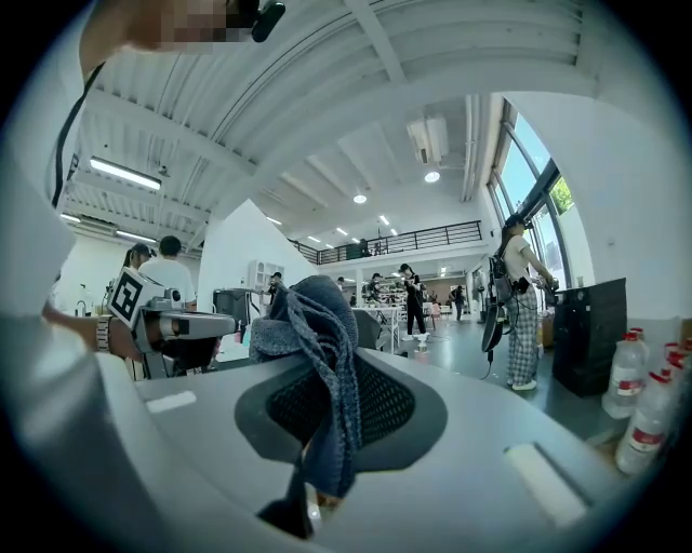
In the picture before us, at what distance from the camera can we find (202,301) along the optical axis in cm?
234.1

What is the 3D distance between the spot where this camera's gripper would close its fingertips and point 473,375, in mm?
2322

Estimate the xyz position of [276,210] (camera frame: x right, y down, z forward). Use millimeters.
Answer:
(-3789, -3219, 8024)

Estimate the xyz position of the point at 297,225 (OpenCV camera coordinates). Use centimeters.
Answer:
(-279.8, -256.1, 886.7)

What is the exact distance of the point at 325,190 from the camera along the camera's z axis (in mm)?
7587

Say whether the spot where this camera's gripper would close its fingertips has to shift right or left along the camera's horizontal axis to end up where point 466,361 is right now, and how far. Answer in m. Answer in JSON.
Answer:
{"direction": "right", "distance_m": 1.724}

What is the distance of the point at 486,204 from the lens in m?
4.29

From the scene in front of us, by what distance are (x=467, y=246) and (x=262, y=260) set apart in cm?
692.7

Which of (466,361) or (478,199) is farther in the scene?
(478,199)

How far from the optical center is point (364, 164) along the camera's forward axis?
5.83 m

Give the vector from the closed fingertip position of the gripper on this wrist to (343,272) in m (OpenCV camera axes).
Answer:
(-0.165, 0.060, 7.117)

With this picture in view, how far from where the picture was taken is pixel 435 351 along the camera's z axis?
245.4cm

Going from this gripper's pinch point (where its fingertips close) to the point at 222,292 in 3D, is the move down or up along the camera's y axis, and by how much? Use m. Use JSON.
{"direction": "down", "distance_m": 0.328}

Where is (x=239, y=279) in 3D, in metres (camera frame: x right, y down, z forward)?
(-2.600, 0.219, 3.518)

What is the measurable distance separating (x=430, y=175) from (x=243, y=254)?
20.779 feet

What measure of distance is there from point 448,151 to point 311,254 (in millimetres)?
7104

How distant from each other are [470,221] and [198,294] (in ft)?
27.01

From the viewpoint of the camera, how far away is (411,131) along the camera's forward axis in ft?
11.58

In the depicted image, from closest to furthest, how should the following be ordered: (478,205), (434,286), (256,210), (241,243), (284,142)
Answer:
(284,142)
(241,243)
(256,210)
(478,205)
(434,286)

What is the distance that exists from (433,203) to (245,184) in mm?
6737

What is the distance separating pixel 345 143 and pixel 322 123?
4.73 metres

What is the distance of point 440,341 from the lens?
2.98m

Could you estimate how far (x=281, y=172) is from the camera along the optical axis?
5.669 feet

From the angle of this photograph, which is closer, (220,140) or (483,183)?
(220,140)

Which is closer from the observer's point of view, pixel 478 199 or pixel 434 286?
pixel 478 199

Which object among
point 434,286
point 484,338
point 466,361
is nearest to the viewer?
point 484,338

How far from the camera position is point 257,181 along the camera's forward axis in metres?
1.85
